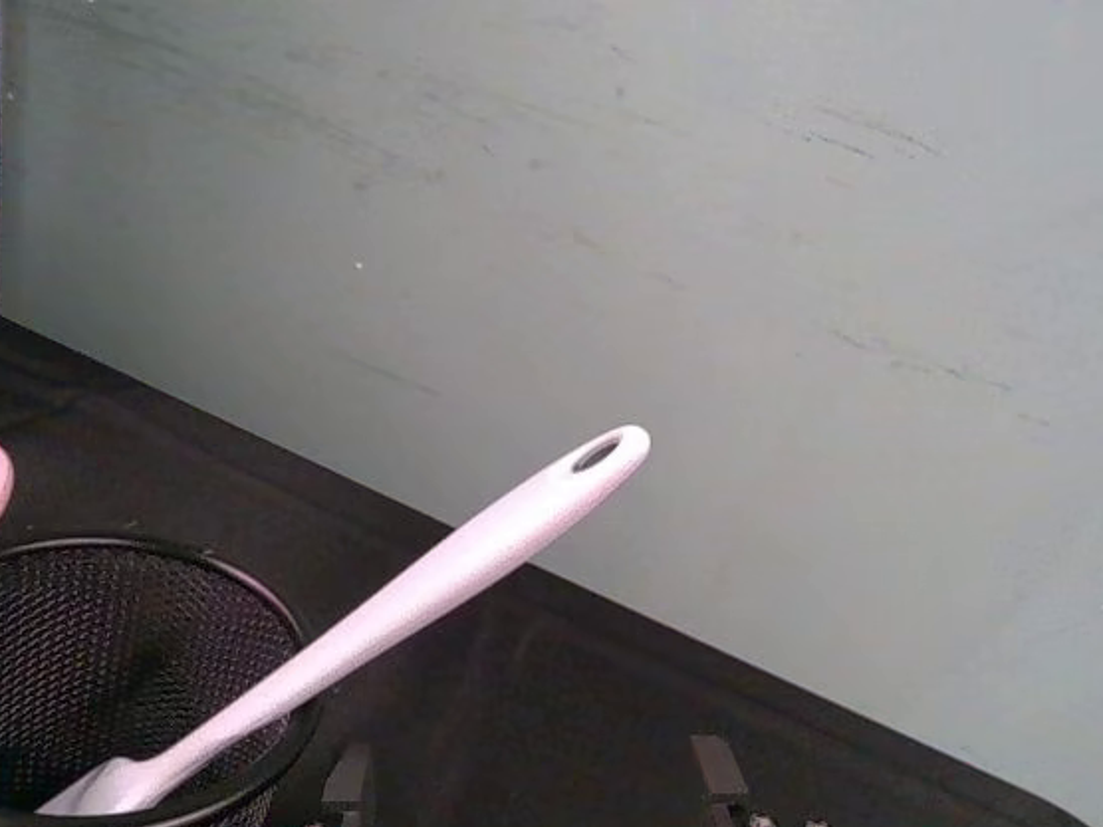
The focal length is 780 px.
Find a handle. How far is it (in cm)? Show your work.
Position in the image: (528, 516)
Edges: (153, 777), (647, 437)
Apparent span = sqrt((647 - 153)^2 + (777 - 437)^2) = 600 px
Physical span ≈ 12.9 cm
Distance from the camera = focal length * physical span / apparent span = 780 * 12.9 / 600 = 16.8 cm
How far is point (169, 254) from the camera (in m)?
0.801
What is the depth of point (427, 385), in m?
0.766
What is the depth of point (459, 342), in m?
0.740
